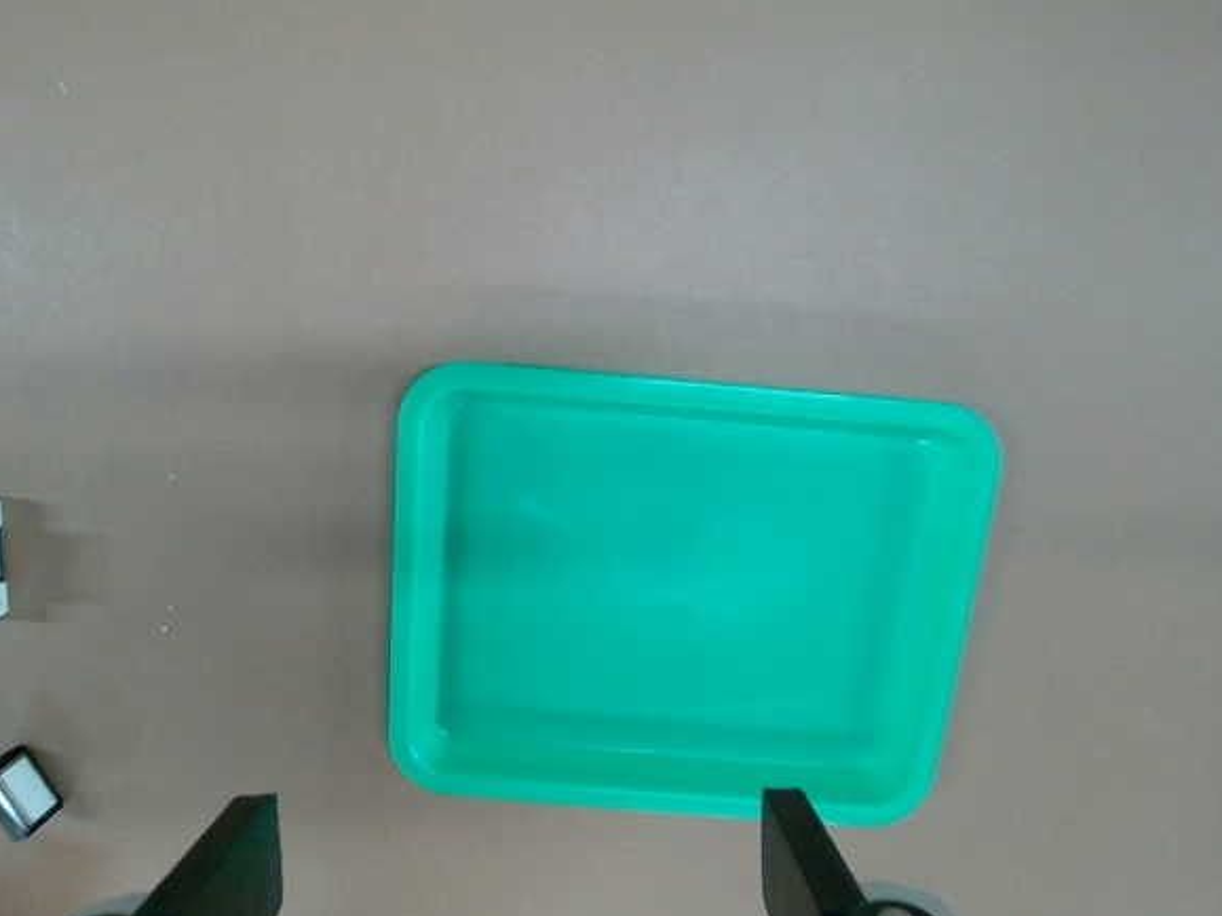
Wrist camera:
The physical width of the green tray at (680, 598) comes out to 330 mm.
